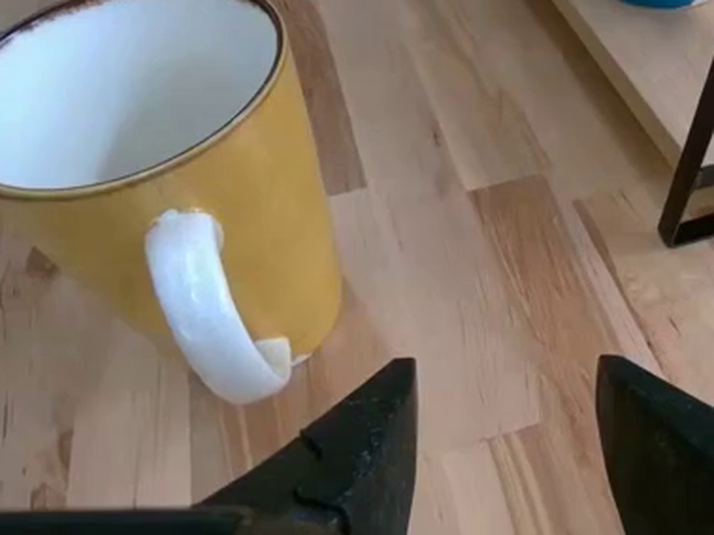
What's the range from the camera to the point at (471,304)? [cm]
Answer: The distance from the camera to the point at (471,304) is 24.9 cm.
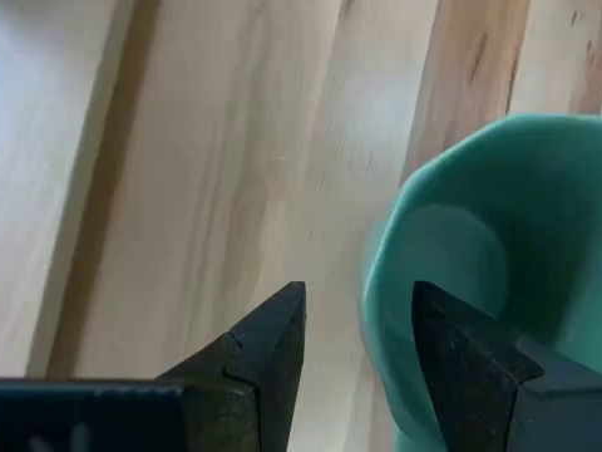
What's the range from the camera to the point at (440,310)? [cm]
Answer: The distance from the camera to the point at (440,310) is 8.4 cm.
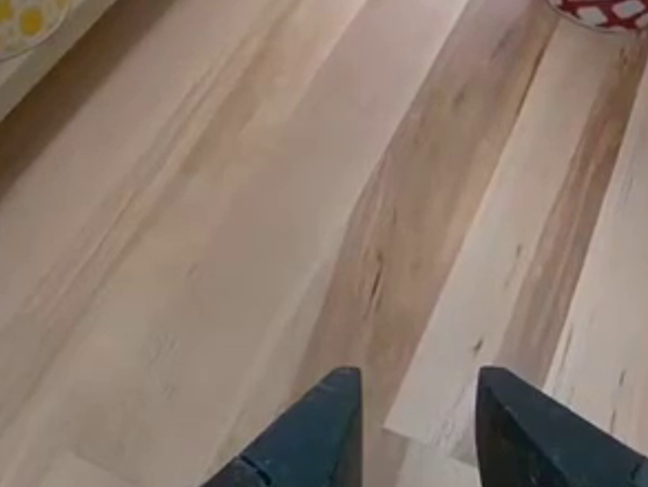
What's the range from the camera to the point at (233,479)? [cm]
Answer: The distance from the camera to the point at (233,479) is 6.9 cm.
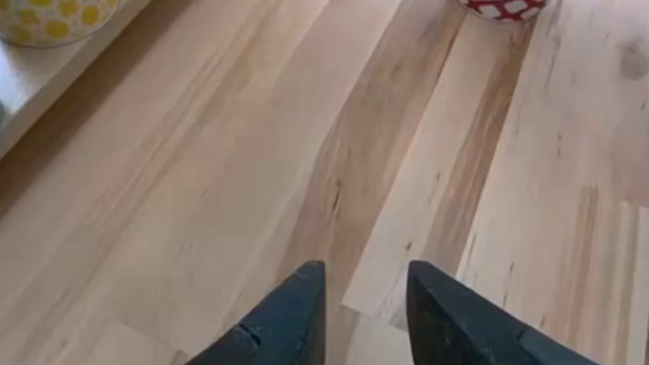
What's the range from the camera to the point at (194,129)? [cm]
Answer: The distance from the camera to the point at (194,129) is 28.1 cm.
